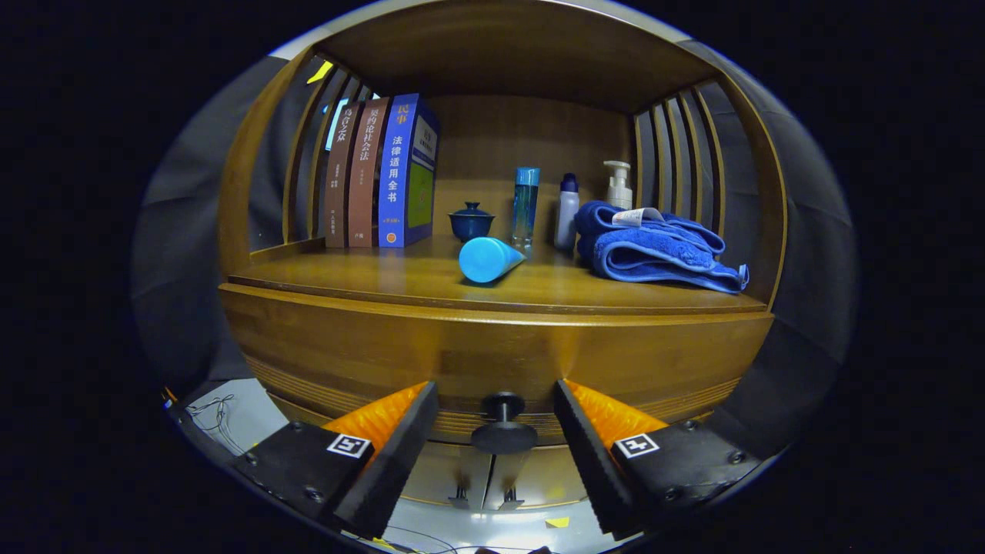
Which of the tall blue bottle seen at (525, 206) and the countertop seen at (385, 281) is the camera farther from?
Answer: the tall blue bottle
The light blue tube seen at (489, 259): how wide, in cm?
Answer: 3.7 cm
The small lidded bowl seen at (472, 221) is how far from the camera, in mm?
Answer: 358 mm
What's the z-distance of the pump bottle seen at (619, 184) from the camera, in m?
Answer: 0.361 m
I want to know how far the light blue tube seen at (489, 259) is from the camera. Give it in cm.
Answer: 16.6 cm
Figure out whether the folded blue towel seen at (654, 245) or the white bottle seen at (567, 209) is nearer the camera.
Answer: the folded blue towel
